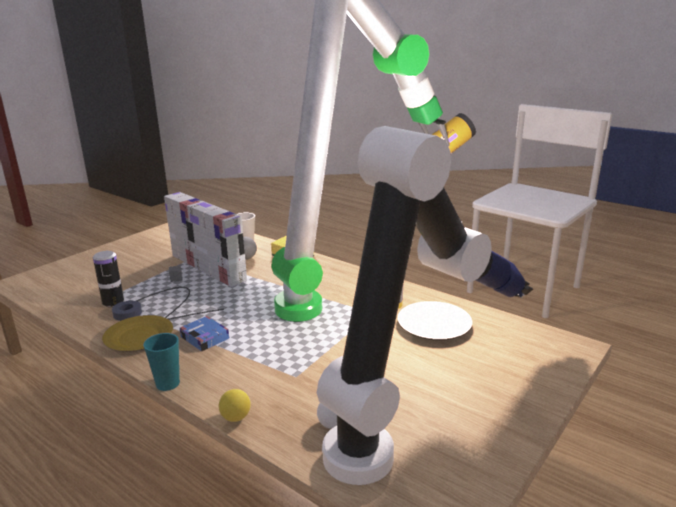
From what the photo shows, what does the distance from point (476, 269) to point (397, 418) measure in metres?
0.303

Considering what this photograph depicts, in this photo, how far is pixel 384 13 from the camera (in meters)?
1.214

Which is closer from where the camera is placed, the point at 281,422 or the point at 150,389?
the point at 281,422

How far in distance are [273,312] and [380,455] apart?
56.8cm

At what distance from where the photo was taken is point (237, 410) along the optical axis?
3.273ft

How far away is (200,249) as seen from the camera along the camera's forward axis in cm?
157.1

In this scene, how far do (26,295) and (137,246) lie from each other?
14.58 inches

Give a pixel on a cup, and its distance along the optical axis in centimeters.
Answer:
(164,360), 107.6 centimeters

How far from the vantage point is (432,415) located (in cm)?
103.4

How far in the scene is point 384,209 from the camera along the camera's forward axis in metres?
0.785

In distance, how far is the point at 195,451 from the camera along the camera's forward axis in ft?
6.006

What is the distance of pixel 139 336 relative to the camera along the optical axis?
1.287 m

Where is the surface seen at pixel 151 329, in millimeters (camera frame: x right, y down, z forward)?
(-428, 176, 1313)

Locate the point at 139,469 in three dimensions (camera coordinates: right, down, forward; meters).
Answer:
(-0.614, 0.666, 1.764)

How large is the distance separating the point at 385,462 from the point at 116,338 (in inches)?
27.64

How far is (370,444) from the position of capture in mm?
888

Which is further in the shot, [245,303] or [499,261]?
[245,303]

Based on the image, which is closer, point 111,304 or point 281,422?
point 281,422

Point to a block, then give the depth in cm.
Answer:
[175, 274], 154.1 cm

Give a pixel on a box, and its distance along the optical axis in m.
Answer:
[204,333], 1.254 m
